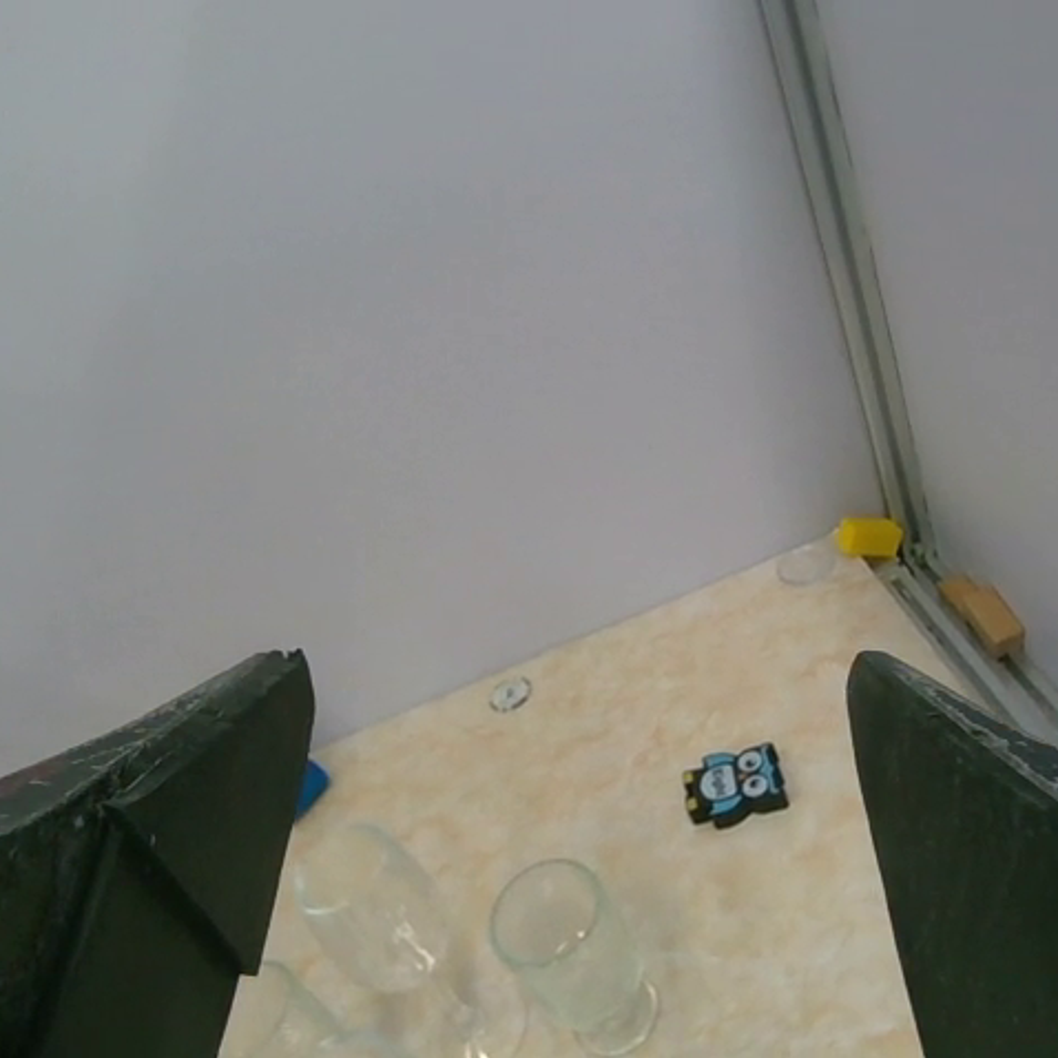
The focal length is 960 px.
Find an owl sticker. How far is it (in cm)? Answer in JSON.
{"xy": [735, 786], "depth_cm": 67.4}
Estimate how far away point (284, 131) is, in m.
0.657
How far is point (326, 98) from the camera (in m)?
0.651
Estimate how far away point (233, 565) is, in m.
0.814
